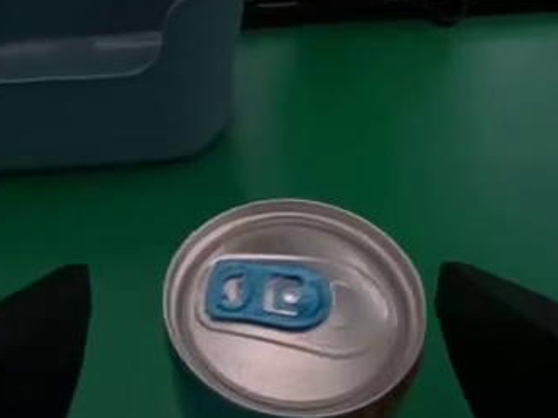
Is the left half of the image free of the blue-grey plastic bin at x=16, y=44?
No
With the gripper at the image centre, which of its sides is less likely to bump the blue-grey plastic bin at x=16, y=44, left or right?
Right
